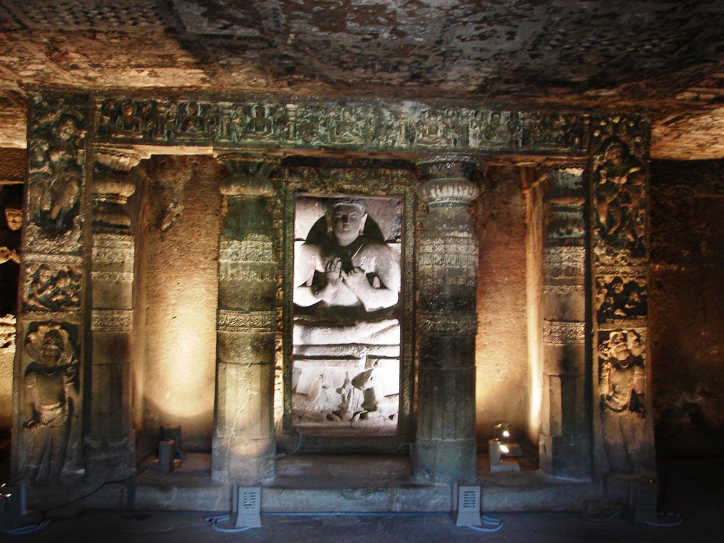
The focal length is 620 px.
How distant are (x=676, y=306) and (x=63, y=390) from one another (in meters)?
6.99

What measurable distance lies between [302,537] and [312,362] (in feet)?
7.47

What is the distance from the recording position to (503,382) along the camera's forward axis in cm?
711

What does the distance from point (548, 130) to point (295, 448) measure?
4.23m

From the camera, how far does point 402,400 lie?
23.0 feet

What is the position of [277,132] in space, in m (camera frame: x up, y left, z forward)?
(1.27, 0.77, 5.66)

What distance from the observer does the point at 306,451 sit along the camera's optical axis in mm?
6867

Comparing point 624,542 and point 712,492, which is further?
point 712,492

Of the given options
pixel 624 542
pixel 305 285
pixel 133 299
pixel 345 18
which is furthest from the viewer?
pixel 305 285

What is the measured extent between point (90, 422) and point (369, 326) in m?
3.03

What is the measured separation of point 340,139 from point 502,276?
264 centimetres

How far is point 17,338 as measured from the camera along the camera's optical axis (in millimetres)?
5496

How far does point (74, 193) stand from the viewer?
5594 millimetres

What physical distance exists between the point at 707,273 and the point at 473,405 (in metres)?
4.07

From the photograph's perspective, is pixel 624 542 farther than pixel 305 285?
No

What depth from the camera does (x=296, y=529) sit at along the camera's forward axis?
5.23 m

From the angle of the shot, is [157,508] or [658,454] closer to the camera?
[157,508]

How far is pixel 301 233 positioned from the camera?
7152 mm

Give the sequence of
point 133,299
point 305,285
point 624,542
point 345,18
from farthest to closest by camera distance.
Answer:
point 305,285, point 133,299, point 624,542, point 345,18

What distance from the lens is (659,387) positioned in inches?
303

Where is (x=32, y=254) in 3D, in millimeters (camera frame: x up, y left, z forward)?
(147, 2907, 5488)

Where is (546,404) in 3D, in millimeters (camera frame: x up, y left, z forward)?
(-1297, -1797, 6059)

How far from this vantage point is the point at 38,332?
5.50 m
